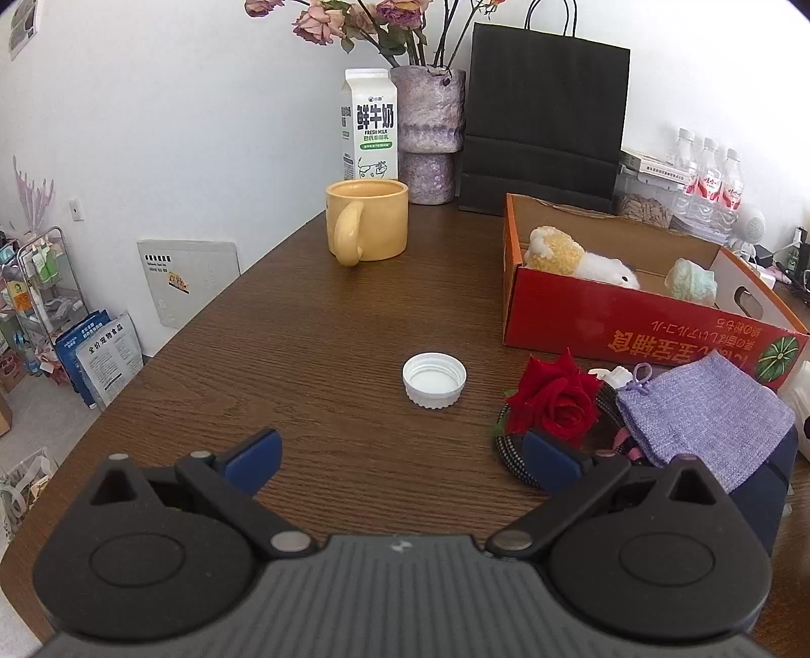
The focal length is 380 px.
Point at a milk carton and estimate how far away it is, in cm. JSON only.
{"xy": [369, 92], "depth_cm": 47.2}
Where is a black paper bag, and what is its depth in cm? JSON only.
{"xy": [547, 99], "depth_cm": 46.6}
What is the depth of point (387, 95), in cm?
48.2
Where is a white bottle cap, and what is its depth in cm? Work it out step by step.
Location: (434, 378)
Edges: (403, 380), (465, 380)
Size in the image = 465 - 403 = 62 px
Real size ≈ 4.0 cm
Depth = focal length × real size / size in the image = 380 × 4.0 / 62 = 24.5 cm
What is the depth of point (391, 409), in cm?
24.1
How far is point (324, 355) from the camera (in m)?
0.285
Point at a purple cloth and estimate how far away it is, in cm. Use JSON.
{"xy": [704, 407], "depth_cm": 18.9}
